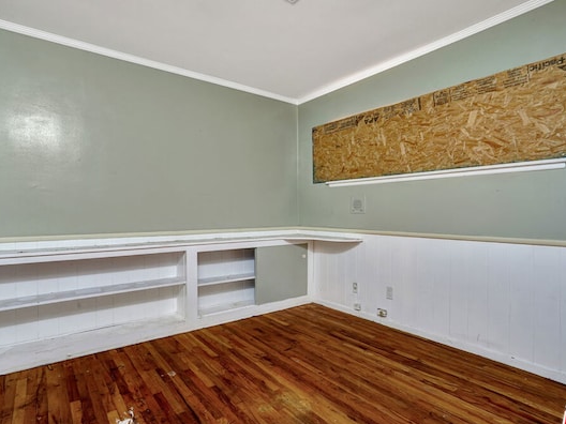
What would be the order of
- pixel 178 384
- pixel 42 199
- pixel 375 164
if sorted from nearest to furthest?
pixel 178 384 < pixel 42 199 < pixel 375 164

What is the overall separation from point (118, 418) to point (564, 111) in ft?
11.3

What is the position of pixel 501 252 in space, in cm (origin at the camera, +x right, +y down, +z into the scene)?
(169, 31, 254)

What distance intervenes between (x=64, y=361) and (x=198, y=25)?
2930 millimetres

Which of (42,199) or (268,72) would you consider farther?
(268,72)

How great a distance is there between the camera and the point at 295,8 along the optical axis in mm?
2389

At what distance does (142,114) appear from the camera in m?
3.12

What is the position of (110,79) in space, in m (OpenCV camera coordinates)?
(-1.64, -1.26, 2.95)

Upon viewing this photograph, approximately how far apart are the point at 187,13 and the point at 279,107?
1.94m

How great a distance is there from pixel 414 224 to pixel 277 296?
1739 millimetres

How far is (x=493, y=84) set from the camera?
2566 millimetres

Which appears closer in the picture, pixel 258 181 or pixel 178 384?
pixel 178 384

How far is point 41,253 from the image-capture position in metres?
2.36

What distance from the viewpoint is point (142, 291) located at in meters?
3.17

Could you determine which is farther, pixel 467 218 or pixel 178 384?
pixel 467 218

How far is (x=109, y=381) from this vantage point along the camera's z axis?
2195 mm

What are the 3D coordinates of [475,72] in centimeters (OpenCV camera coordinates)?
(158, -115, 268)

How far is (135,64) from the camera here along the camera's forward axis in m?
3.08

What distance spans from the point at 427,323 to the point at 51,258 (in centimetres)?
326

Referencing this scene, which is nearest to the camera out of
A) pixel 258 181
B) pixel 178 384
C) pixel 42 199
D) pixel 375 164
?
pixel 178 384

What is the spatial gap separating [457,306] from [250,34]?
2.95 m

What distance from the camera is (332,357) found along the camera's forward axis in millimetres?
2611

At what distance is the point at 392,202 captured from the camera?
10.7ft
